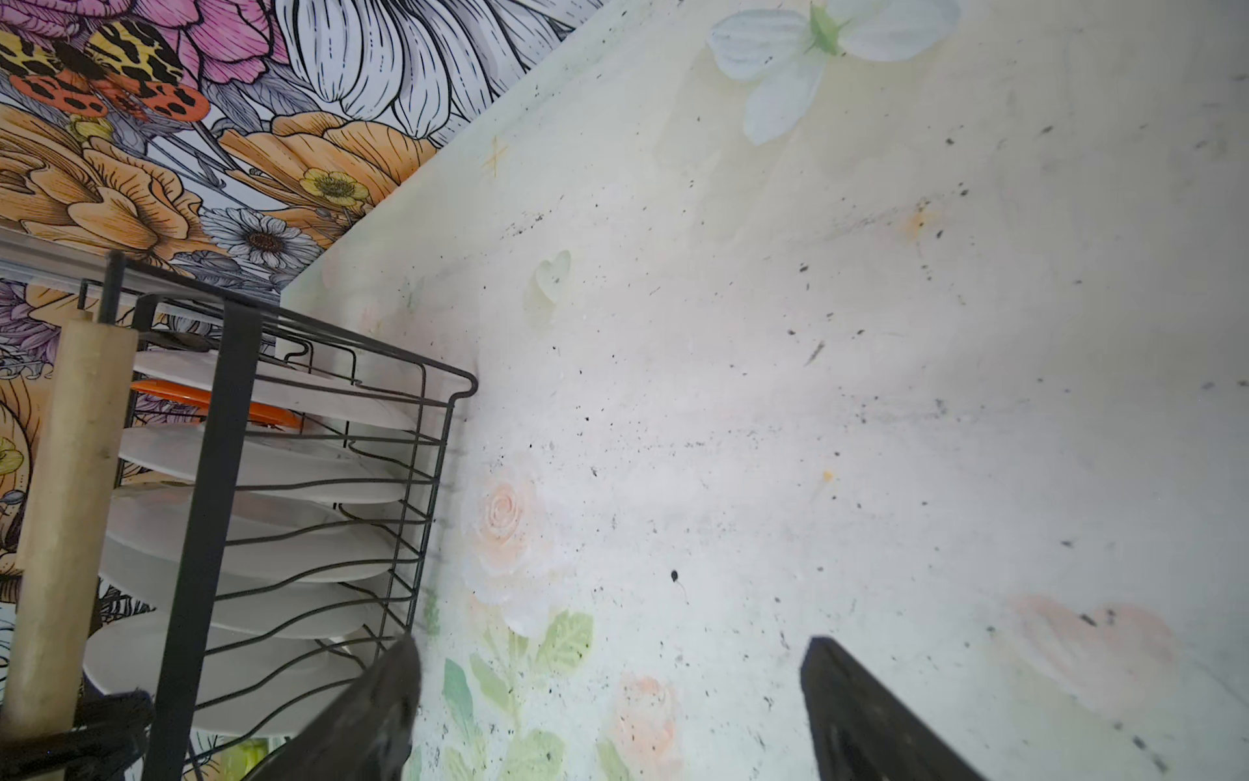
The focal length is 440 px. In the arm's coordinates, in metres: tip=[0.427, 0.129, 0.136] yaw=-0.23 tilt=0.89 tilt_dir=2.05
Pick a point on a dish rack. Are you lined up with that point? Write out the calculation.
Dish rack: at (254, 334)
Where the gripper would land if lowered vertically: (783, 577)
Gap right in the image: about -0.207 m
Gap up in the image: about 0.108 m
Image right, in the arm's axes = (cos(yaw), sin(yaw)) = (cos(-0.23), sin(-0.23)) = (0.974, -0.228)
Image up, in the arm's axes = (-sin(yaw), cos(yaw)) = (0.228, 0.974)
Move = gap right * image right + gap up * image up = -0.207 * (0.974, -0.228) + 0.108 * (0.228, 0.974) = (-0.177, 0.152) m
Target = tip + move = (0.427, 0.129) + (-0.177, 0.152) = (0.250, 0.281) m
Distance to move = sqrt((-0.177)^2 + 0.152^2) = 0.233 m
Lined up (within 0.02 m)? 0.233 >= 0.02, so no
